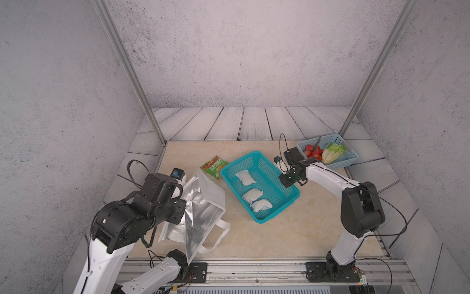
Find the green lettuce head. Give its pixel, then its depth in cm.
(332, 151), 108.6 cm
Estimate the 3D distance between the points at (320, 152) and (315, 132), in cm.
17.5
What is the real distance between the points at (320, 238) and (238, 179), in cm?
48.8
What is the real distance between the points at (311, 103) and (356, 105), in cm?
24.7
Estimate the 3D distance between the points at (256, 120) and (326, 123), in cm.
45.0
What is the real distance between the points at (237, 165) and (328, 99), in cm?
63.3
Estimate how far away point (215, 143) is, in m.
1.243
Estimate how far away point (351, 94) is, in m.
1.014
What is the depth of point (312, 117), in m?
1.138
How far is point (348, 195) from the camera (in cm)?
48.3
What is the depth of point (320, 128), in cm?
120.3
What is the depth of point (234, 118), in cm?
113.8
